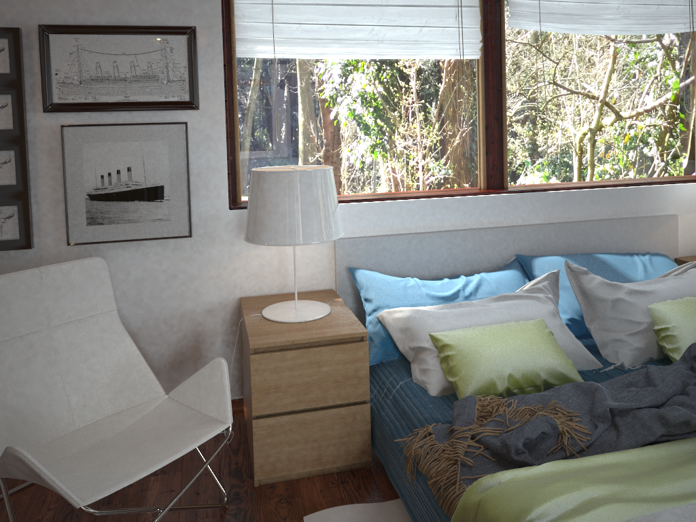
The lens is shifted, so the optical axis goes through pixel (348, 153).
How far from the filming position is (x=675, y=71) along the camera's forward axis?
334 cm

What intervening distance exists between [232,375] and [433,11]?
1.98 metres

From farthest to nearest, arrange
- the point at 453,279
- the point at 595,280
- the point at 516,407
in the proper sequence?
1. the point at 453,279
2. the point at 595,280
3. the point at 516,407

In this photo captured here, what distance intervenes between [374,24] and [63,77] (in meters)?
1.41

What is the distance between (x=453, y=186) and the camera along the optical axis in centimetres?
305

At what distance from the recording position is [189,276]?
2616mm

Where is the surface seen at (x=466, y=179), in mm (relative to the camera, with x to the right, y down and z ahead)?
(613, 133, 3064)

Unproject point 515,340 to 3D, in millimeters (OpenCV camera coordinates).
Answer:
(602, 671, 2129)

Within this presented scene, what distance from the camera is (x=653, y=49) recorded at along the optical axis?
3.30 metres

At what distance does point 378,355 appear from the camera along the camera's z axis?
2403mm

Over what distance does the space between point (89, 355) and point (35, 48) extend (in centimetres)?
125

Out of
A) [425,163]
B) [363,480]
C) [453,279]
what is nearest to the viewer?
[363,480]

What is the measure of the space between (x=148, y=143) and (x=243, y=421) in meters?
1.27

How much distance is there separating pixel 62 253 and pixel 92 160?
1.35ft

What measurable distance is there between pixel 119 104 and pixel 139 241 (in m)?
0.60

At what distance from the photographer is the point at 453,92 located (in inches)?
119

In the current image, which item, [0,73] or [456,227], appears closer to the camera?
[0,73]

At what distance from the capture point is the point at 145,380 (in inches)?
84.5

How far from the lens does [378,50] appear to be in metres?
2.89

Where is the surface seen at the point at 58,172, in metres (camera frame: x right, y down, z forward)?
(-1.21, 0.08, 2.48)

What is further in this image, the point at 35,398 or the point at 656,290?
the point at 656,290

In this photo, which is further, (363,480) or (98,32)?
(98,32)

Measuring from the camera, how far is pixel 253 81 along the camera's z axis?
279 centimetres
